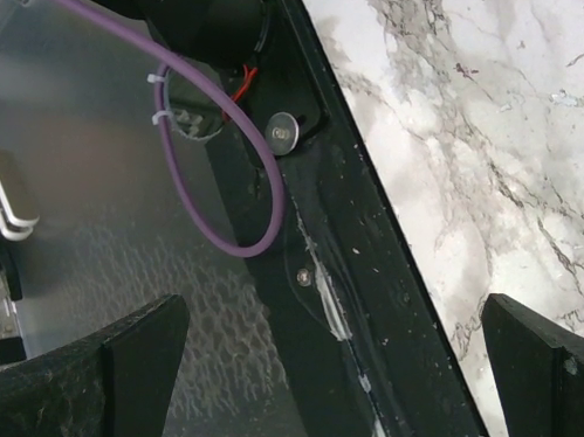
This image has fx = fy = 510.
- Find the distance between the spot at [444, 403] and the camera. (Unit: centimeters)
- Roughly 28.6 centimeters.
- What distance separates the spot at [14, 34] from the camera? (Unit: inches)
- Roughly 24.7 inches from the viewpoint.
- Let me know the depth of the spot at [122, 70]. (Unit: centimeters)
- 48.8 centimeters.
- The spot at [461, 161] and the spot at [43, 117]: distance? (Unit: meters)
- Around 0.476 meters.
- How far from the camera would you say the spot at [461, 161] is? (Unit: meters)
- Roughly 0.280 meters from the viewpoint.
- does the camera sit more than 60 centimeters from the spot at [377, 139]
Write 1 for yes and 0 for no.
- 0
